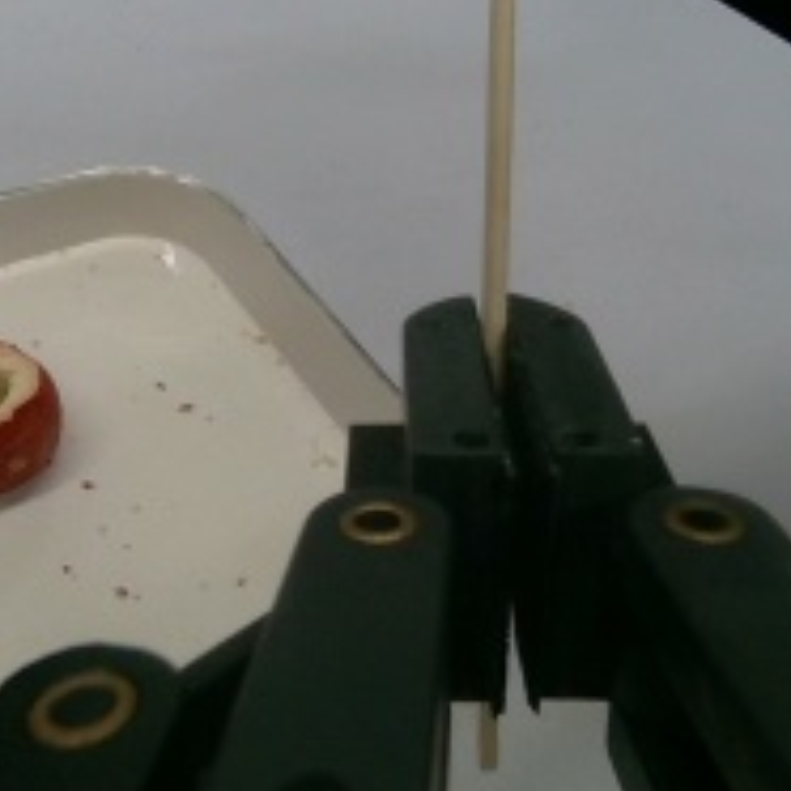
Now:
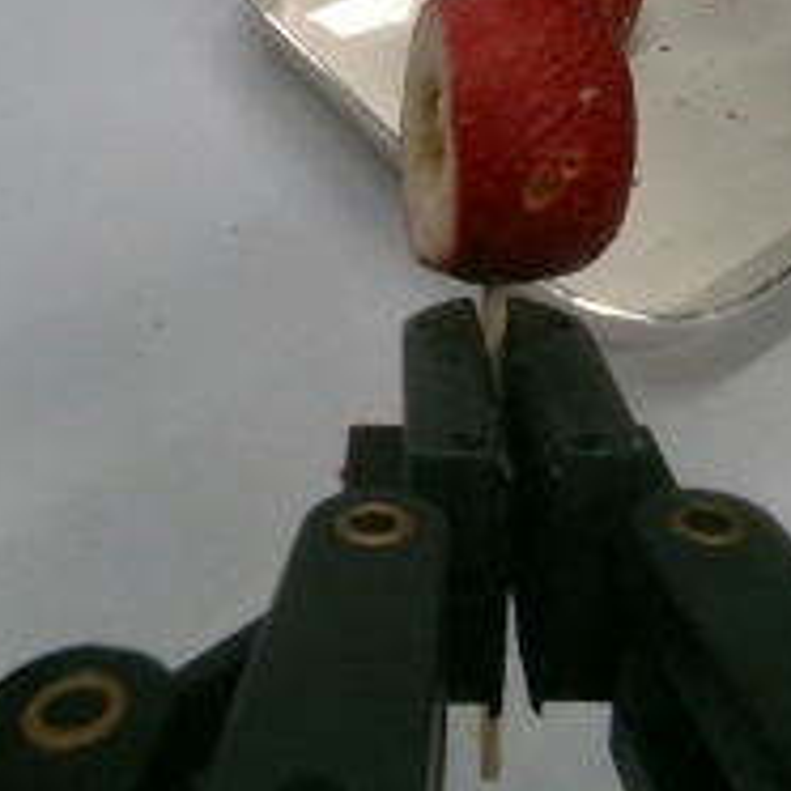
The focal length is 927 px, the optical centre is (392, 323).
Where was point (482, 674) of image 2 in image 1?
on the gripper
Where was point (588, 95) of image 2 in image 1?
moved
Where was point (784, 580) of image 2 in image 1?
on the gripper
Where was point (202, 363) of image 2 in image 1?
out of view
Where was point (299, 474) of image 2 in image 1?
out of view
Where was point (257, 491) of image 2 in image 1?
out of view
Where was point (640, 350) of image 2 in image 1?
out of view
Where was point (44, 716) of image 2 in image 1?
on the gripper
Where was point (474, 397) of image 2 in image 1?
on the gripper
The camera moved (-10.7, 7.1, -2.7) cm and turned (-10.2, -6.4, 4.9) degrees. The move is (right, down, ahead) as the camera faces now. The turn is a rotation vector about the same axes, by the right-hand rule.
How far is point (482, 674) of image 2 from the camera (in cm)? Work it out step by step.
In image 1: it moves with the camera, so can't triangulate
Depth ≈ 7.7 cm
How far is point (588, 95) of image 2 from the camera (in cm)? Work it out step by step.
In image 1: it moved, so can't triangulate
Depth ≈ 7.0 cm
